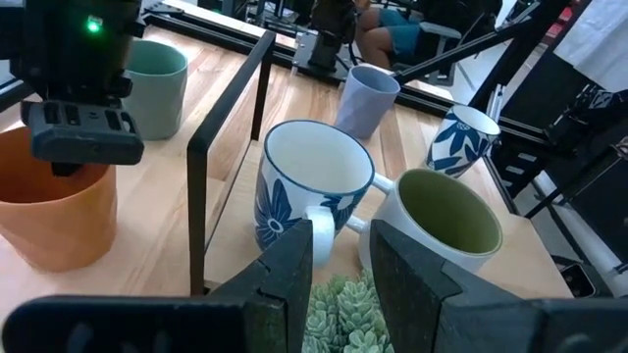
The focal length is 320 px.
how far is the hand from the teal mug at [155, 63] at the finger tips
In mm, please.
407

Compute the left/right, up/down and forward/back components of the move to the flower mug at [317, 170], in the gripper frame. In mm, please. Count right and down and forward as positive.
-10, 26, 148

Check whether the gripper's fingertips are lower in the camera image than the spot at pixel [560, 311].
No

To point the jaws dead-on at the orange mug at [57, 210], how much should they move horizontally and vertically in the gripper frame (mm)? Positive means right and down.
-191, 40

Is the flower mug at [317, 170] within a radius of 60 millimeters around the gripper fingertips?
No

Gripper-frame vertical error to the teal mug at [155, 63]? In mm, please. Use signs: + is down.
-58

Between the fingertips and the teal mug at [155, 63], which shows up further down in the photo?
The fingertips

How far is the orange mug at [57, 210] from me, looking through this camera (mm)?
219

